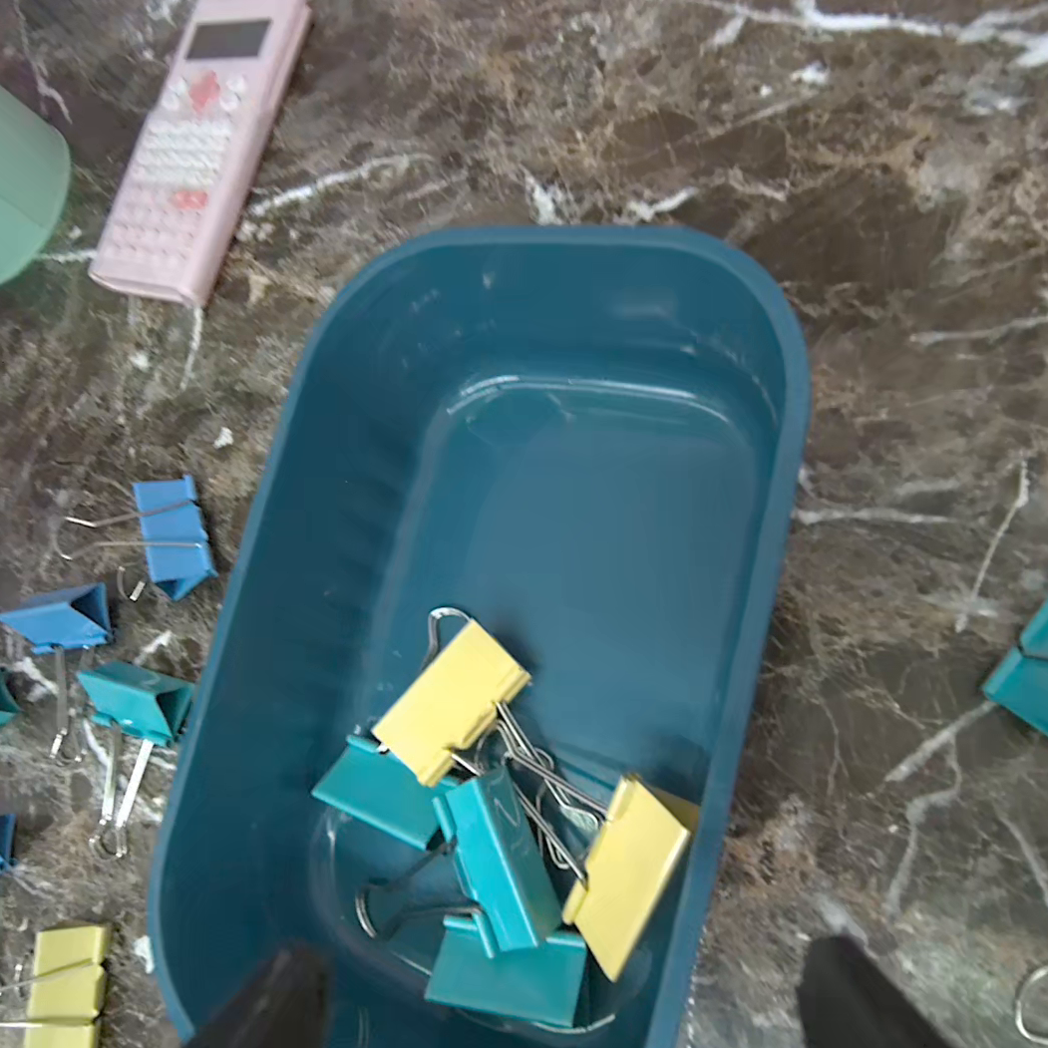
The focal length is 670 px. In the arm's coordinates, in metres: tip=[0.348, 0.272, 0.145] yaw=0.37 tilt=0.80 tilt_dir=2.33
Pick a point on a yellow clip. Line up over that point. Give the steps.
Yellow clip: pixel (636, 854)
Spot straight below the gripper: (659, 910)
Error right in the image ≈ -0.016 m
Error up in the image ≈ 0.008 m
Image right, in the arm's axes = (cos(yaw), sin(yaw)) = (cos(0.37), sin(0.37)) = (0.932, 0.362)
Image up, in the arm's axes = (-sin(yaw), cos(yaw)) = (-0.362, 0.932)
Move = error right · image right + error up · image up = -0.016 · (0.932, 0.362) + 0.008 · (-0.362, 0.932) = (-0.018, 0.002) m
New position = tip + move = (0.348, 0.272) + (-0.018, 0.002) = (0.330, 0.274) m
Length of the move = √((-0.018)² + 0.002²) = 0.018 m
Lined up before moving (within 0.02 m)? 0.018 < 0.02, so yes
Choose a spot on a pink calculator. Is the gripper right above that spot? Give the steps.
Pink calculator: pixel (204, 131)
Spot straight below the gripper: (659, 910)
Error right in the image ≈ -0.235 m
Error up in the image ≈ 0.331 m
Image right, in the arm's axes = (cos(yaw), sin(yaw)) = (cos(0.37), sin(0.37)) = (0.932, 0.362)
Image up, in the arm's axes = (-sin(yaw), cos(yaw)) = (-0.362, 0.932)
Move = error right · image right + error up · image up = -0.235 · (0.932, 0.362) + 0.331 · (-0.362, 0.932) = (-0.339, 0.223) m
New position = tip + move = (0.348, 0.272) + (-0.339, 0.223) = (0.009, 0.495) m
Length of the move = √((-0.339)² + 0.223²) = 0.406 m
Lined up (within 0.02 m)? 0.406 ≥ 0.02, so no
